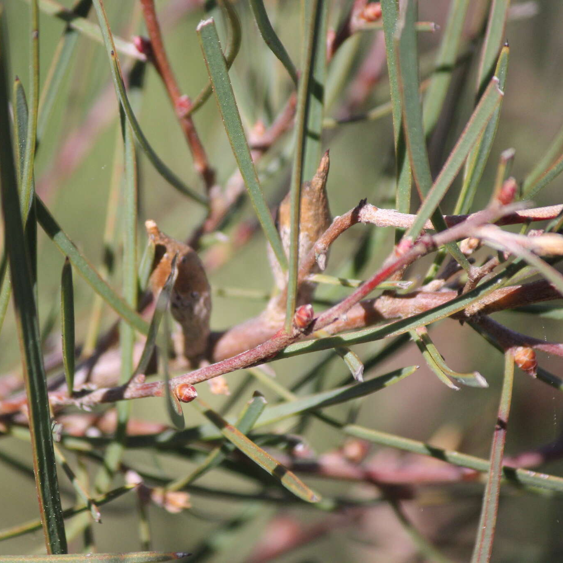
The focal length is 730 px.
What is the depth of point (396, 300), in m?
0.11
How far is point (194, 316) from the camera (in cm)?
12.0
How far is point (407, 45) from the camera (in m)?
0.08
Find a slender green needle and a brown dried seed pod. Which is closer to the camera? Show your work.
Slender green needle: at (25, 313), depth ≈ 7.9 cm
Brown dried seed pod: at (307, 235), depth ≈ 10.8 cm
Compare the depths: 7.9 < 10.8
Closer to the camera: slender green needle
